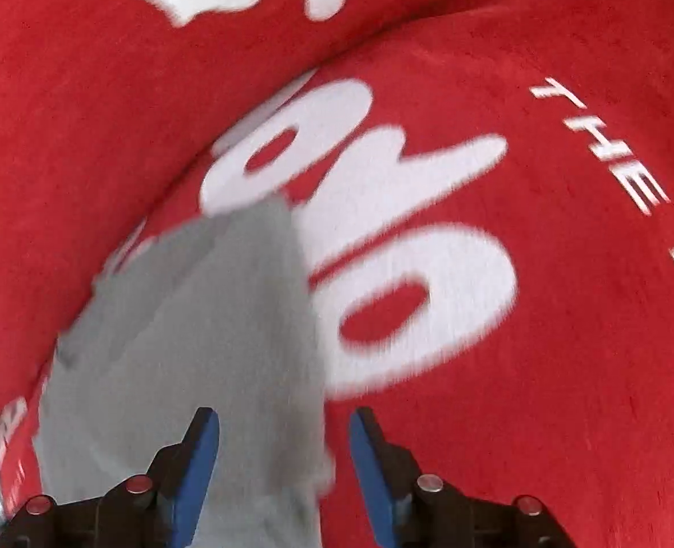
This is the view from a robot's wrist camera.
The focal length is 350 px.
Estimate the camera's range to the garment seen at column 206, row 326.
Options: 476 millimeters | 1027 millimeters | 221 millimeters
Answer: 221 millimeters
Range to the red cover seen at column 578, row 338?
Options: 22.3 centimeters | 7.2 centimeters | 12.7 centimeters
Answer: 12.7 centimeters
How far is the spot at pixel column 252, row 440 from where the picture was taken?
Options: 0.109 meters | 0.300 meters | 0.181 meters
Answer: 0.181 meters
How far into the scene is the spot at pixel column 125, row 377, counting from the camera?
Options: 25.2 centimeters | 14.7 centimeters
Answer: 25.2 centimeters
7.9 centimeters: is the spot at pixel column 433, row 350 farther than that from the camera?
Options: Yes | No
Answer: Yes
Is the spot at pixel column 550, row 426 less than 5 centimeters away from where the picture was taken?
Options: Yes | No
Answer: No
